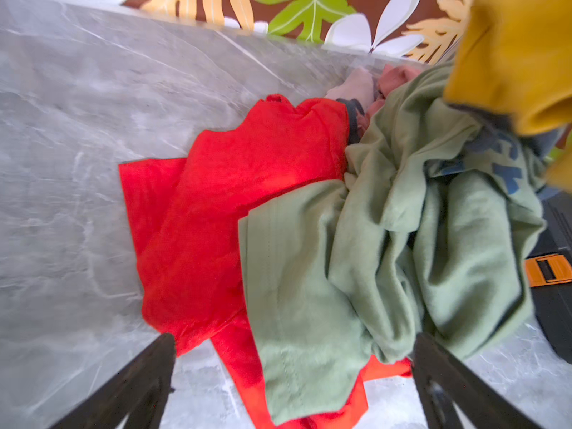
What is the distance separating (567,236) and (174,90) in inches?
21.53

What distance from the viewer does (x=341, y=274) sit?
16.5 centimetres

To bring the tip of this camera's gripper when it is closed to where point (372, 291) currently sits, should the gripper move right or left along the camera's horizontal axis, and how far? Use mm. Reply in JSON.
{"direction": "right", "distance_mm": 52}

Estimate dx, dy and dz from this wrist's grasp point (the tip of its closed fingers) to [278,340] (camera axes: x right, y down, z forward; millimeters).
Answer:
(-7, 27, 64)

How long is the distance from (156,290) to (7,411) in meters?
0.097

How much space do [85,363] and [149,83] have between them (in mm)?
243

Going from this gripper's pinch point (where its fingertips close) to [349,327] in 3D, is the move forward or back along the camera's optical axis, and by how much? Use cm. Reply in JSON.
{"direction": "forward", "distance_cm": 6.9}

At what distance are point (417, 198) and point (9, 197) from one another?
0.295 m

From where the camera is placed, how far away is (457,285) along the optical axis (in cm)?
15.0

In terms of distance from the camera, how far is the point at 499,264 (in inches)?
5.72

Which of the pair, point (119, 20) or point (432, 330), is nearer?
point (432, 330)

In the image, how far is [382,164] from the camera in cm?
17.3

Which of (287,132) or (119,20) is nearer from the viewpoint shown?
(287,132)

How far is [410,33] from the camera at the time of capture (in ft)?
1.540

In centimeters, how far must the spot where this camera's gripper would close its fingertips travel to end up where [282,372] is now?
7.8

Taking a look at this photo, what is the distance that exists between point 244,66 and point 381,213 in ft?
0.886

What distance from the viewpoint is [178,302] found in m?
0.173

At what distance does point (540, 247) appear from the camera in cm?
33.4

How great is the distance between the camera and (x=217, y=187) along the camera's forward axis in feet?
0.661

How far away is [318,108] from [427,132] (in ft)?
0.382

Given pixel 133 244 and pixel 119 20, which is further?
pixel 119 20

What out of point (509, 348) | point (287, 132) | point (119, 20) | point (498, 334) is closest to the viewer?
point (498, 334)

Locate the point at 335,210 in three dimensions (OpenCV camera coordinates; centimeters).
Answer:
(3.7, -0.3, 17.7)

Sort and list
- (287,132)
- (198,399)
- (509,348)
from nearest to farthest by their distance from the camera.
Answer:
1. (198,399)
2. (287,132)
3. (509,348)

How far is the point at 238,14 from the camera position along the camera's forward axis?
354 mm

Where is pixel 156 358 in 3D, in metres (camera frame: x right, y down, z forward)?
(-0.044, 0.046, 0.084)

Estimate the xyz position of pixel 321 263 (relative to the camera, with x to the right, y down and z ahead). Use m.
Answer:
(0.025, 0.032, 0.168)
